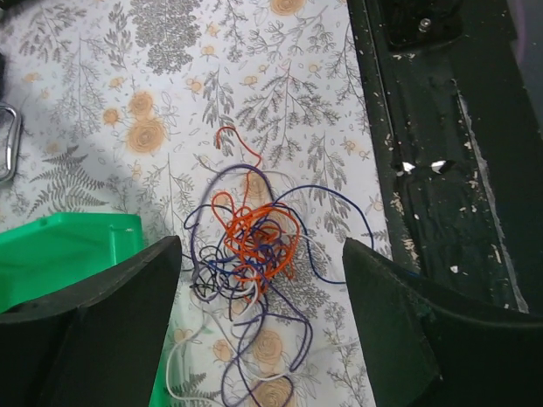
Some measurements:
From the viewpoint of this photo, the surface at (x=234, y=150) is 35.0 cm away.
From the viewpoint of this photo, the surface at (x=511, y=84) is 31.6 cm away.
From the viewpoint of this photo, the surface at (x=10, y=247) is 28.9 cm away.
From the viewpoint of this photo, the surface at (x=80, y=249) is 33.6 cm away.
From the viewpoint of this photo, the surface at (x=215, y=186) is 34.3 cm away.
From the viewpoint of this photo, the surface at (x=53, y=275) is 34.6 cm away.
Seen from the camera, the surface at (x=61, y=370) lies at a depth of 6.2 cm.
